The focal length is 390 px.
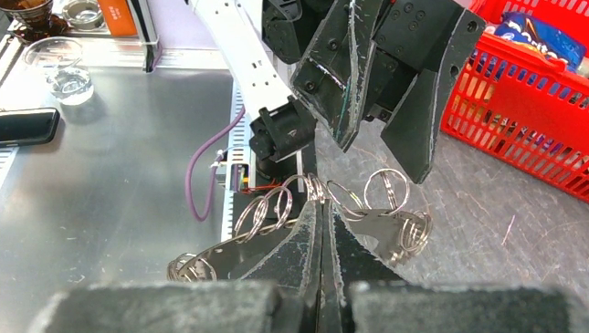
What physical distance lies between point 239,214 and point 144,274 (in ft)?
0.510

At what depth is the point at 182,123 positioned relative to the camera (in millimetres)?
733

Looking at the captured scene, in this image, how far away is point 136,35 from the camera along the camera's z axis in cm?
86.5

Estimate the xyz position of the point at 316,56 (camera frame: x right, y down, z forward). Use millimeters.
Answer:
(14, -71, 250)

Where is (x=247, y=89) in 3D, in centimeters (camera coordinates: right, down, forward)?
(-6.3, -10.6, 55.0)

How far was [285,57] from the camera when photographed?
39.5cm

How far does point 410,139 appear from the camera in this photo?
24.0 centimetres

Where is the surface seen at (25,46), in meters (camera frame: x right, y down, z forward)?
(-0.541, -0.244, 0.835)

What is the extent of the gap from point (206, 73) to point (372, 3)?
63.8 centimetres

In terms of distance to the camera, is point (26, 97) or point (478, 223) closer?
point (478, 223)

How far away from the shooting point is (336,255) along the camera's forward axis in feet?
0.301

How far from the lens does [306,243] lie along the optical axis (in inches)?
3.97

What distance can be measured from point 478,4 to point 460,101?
0.526 feet

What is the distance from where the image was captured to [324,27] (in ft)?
0.800

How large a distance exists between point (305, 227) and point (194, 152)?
1.991ft

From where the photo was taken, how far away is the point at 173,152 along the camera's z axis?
692mm

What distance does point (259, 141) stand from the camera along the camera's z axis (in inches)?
22.21

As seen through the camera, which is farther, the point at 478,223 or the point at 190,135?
the point at 190,135

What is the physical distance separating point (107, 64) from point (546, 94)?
798 millimetres

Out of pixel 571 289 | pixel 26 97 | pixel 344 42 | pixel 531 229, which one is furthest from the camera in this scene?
pixel 26 97

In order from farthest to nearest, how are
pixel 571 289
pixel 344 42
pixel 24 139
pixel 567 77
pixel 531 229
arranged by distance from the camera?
pixel 24 139
pixel 531 229
pixel 571 289
pixel 567 77
pixel 344 42

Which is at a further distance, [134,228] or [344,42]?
[134,228]

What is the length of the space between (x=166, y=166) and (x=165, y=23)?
317mm
